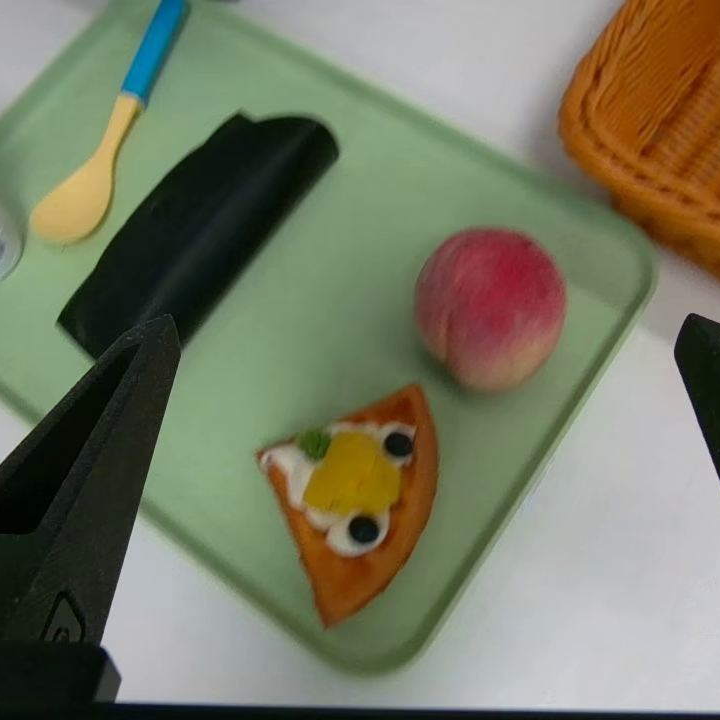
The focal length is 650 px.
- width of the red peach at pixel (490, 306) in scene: 7 cm
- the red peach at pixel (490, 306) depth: 27 cm
